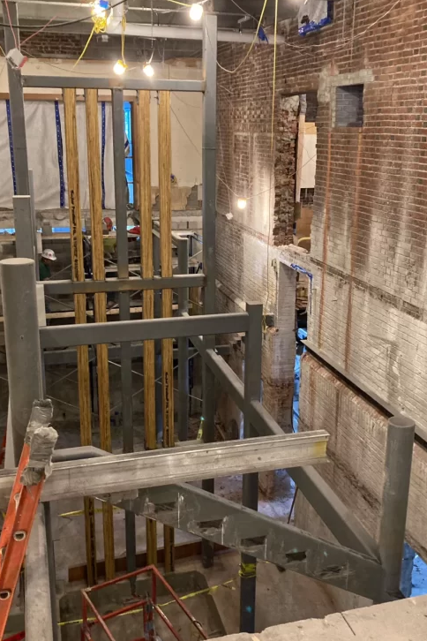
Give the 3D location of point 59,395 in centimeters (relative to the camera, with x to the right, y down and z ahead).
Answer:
(-286, 140, 1095)

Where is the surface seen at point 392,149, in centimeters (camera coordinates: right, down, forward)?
(165, -158, 549)

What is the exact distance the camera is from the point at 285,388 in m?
8.86

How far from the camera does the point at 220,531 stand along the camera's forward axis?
299 centimetres

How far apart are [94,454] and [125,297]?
9.48 ft

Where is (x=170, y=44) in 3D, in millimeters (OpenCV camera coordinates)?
(-759, -4887, 10404)

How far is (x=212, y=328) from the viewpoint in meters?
4.57

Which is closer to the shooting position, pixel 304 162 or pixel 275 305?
pixel 275 305

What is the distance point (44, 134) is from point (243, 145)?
3887 millimetres

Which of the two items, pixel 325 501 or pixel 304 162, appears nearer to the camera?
pixel 325 501

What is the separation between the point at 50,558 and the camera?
272 centimetres

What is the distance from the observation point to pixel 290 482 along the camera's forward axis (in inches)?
362

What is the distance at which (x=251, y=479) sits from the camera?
453 cm

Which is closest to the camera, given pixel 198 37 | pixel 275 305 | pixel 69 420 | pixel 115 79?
pixel 115 79

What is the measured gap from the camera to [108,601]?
20.0 feet

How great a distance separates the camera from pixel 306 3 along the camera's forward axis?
667 centimetres

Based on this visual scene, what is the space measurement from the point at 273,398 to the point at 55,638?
688cm

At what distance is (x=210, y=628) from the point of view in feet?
19.1

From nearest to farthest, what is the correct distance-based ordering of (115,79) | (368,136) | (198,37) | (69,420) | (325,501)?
1. (325,501)
2. (115,79)
3. (368,136)
4. (198,37)
5. (69,420)

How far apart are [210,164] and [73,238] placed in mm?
1450

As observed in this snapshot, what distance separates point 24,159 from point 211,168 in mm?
1638

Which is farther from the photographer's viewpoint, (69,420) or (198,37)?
(69,420)

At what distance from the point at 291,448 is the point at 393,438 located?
1.62 feet
